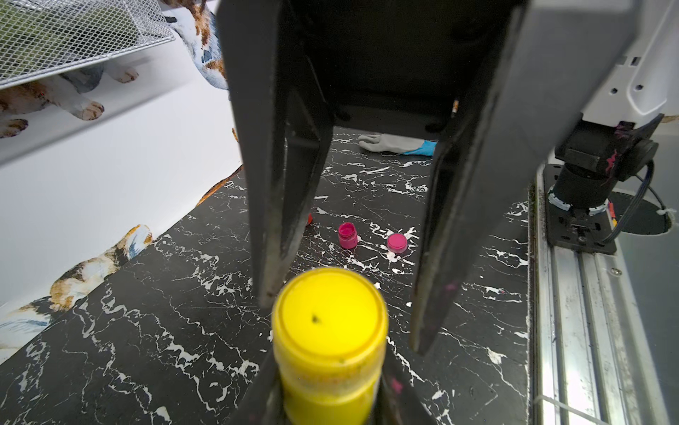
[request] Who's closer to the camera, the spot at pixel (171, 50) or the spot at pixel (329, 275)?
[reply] The spot at pixel (329, 275)
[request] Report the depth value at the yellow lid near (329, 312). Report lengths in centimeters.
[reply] 6.3 cm
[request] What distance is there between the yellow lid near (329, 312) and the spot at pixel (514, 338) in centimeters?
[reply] 33.0 cm
